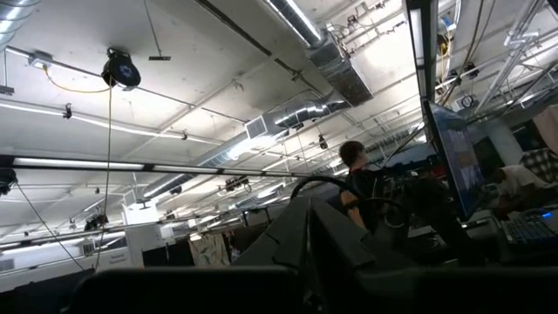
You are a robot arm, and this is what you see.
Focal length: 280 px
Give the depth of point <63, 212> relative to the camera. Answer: 4.78 m
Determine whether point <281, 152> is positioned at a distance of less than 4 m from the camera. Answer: Nope
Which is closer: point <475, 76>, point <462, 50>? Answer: Point <462, 50>
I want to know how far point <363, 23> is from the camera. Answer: 3.07 m
